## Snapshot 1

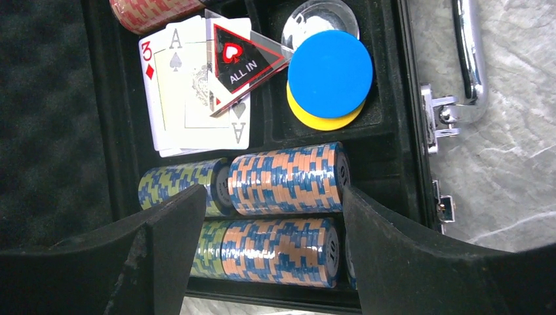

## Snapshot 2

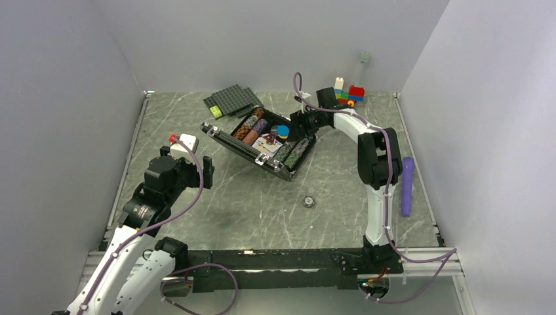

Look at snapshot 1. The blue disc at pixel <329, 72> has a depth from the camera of 16 cm.
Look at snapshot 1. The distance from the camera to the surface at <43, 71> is 20 cm.
